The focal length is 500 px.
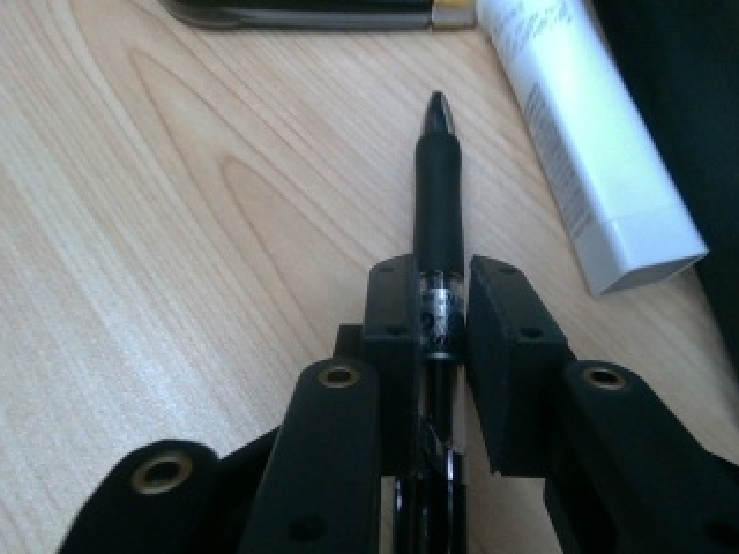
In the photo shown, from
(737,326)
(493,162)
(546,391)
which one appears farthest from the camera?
(493,162)

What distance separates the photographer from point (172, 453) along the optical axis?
62 millimetres

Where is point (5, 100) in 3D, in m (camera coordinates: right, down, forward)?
(-0.102, -0.050, 0.144)

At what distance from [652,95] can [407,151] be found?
6.1 centimetres

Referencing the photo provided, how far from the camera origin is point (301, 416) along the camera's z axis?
0.213ft

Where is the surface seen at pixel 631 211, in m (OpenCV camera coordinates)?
(0.055, -0.014, 0.103)

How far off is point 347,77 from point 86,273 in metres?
0.087

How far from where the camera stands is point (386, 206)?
128mm

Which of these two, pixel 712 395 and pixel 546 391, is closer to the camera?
pixel 546 391

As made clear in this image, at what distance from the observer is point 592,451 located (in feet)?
0.198

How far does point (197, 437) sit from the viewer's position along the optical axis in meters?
0.108

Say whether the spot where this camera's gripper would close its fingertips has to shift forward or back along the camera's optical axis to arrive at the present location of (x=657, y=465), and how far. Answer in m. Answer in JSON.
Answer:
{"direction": "back", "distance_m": 0.058}

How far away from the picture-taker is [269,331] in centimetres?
11.6

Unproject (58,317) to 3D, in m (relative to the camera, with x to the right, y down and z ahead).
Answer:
(-0.072, 0.009, 0.119)

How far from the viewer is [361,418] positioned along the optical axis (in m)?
0.064

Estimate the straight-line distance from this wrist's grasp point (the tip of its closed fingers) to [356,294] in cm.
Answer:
1.9

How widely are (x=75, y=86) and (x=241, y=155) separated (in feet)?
0.182

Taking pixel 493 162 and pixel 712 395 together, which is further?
pixel 493 162

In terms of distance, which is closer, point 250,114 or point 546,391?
point 546,391

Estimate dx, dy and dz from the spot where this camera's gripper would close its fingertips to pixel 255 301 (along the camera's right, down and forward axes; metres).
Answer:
(-0.041, -0.003, 0.007)

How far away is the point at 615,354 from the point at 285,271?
0.260 ft

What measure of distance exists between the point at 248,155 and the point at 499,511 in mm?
104

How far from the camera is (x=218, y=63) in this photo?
14.8cm

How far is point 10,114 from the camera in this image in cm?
14.2

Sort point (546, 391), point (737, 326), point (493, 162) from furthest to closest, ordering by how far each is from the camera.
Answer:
point (493, 162)
point (737, 326)
point (546, 391)

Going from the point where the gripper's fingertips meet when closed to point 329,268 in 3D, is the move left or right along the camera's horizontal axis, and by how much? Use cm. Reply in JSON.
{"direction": "left", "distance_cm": 2.3}

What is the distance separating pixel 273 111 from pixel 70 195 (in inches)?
2.24
